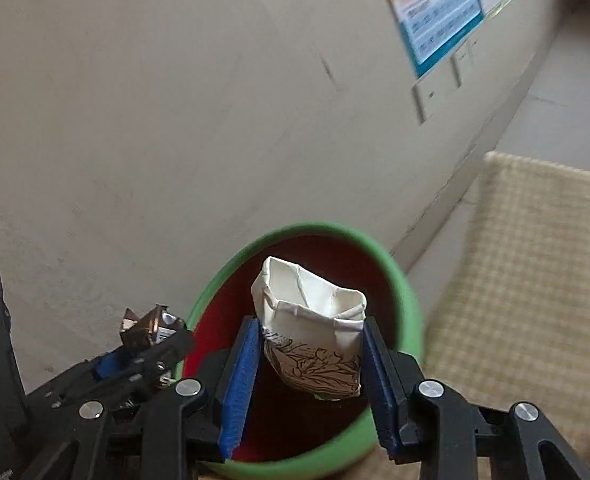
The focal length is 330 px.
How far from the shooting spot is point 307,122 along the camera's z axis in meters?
0.460

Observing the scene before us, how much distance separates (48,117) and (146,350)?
0.267 metres

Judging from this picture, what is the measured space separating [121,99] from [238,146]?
0.543 feet

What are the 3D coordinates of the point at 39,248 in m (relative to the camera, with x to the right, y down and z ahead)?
(-0.300, 0.008, 0.300)

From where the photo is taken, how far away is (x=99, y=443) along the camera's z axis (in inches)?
2.03

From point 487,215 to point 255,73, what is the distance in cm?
32.0

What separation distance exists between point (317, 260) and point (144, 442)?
28.5 centimetres

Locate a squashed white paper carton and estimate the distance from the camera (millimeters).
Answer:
(312, 332), 119 millimeters

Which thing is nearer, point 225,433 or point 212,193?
point 225,433

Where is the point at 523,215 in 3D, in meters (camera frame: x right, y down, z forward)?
(0.208, -0.024, 0.247)

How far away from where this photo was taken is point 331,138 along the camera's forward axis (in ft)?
1.634

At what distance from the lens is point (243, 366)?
3.54 inches

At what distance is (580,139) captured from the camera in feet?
2.353

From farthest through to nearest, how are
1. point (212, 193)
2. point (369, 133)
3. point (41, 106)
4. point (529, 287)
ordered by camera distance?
1. point (369, 133)
2. point (212, 193)
3. point (41, 106)
4. point (529, 287)

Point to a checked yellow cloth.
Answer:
[573, 271]

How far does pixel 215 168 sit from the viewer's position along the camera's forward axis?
407 millimetres

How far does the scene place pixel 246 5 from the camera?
0.332 m

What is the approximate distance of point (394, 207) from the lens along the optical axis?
2.189ft

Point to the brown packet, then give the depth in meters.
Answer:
(146, 325), 0.206 meters

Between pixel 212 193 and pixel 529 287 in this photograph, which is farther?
pixel 212 193
